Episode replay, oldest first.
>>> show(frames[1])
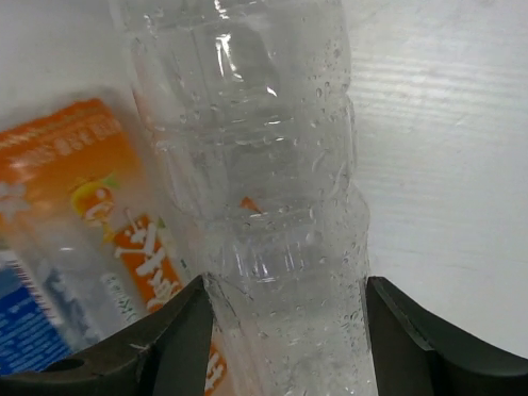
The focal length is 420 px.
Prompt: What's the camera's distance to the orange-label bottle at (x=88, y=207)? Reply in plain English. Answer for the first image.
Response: Along the camera's viewing axis, the orange-label bottle at (x=88, y=207) is 0.163 m out.

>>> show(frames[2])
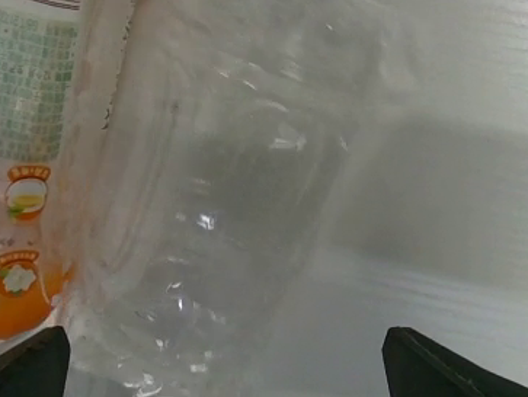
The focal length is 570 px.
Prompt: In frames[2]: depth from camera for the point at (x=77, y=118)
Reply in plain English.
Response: The distance from the camera to the point at (x=77, y=118) comes out to 0.155 m.

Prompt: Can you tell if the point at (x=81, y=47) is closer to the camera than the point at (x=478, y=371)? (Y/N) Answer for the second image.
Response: N

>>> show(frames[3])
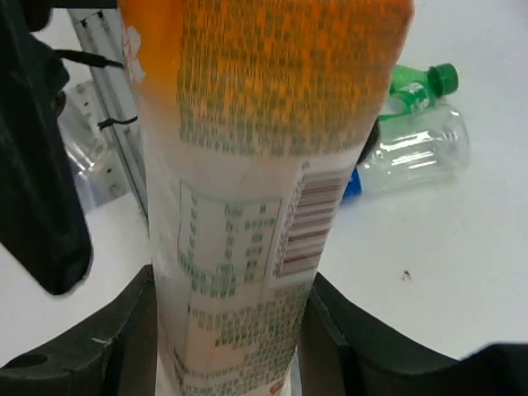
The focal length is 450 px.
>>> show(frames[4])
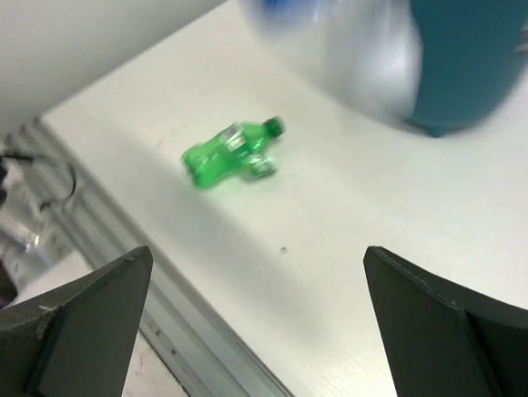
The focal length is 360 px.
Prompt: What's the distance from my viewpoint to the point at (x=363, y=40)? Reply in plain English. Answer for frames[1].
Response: Along the camera's viewing axis, the point at (x=363, y=40) is 0.177 m out.

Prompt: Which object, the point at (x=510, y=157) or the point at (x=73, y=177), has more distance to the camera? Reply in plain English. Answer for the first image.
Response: Comparing the point at (x=73, y=177) and the point at (x=510, y=157), the more distant object is the point at (x=510, y=157).

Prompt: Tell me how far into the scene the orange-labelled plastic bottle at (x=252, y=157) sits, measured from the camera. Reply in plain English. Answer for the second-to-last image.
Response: The distance from the camera to the orange-labelled plastic bottle at (x=252, y=157) is 0.088 m.

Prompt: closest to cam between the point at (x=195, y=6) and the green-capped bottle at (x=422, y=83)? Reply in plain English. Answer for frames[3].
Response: From the camera's viewpoint, the closer of the point at (x=195, y=6) and the green-capped bottle at (x=422, y=83) is the point at (x=195, y=6).

